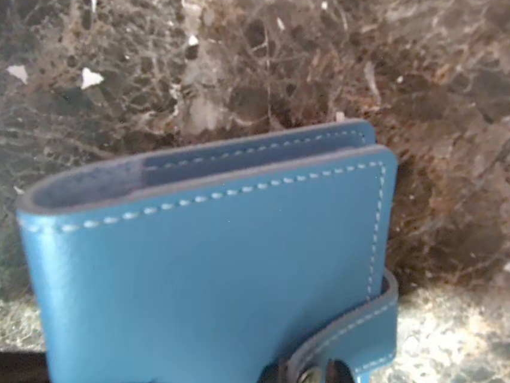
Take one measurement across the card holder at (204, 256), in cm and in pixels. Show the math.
Physical size ≈ 7.9 cm
Edges: (47, 356), (396, 299)
Size in the image = √((396 − 47)² + (356 − 299)²) = 354 px
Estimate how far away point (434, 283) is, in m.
0.122
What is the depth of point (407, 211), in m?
0.120
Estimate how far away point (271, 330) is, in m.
0.092
